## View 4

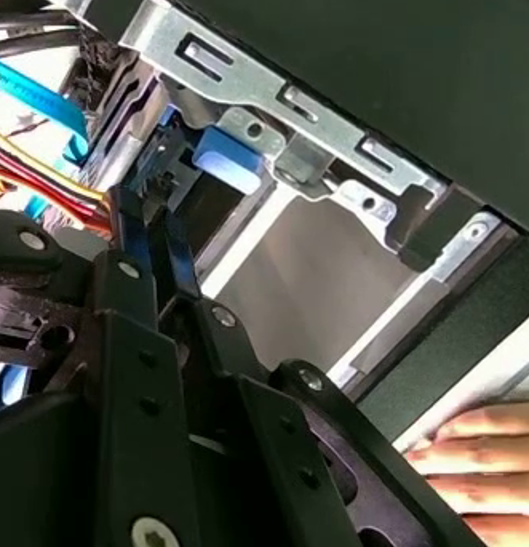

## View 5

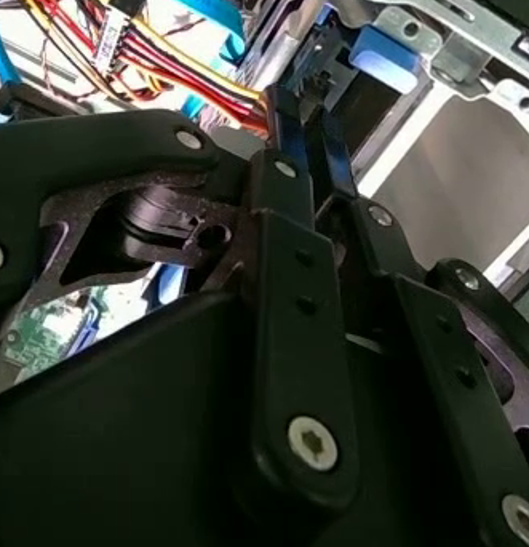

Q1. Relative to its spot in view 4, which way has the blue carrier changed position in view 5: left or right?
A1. right

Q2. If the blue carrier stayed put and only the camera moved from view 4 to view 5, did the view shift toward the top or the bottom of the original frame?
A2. the bottom

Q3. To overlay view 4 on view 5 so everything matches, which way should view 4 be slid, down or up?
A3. up

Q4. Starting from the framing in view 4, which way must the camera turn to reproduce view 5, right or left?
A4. left

